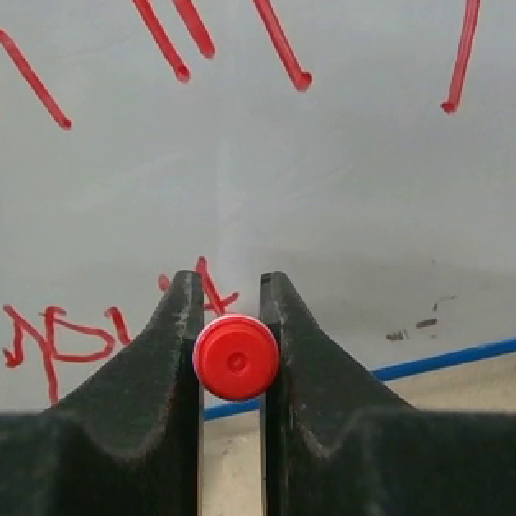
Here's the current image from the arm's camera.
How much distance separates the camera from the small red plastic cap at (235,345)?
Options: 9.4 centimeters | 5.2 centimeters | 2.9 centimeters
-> 9.4 centimeters
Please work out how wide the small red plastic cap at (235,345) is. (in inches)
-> 0.4 inches.
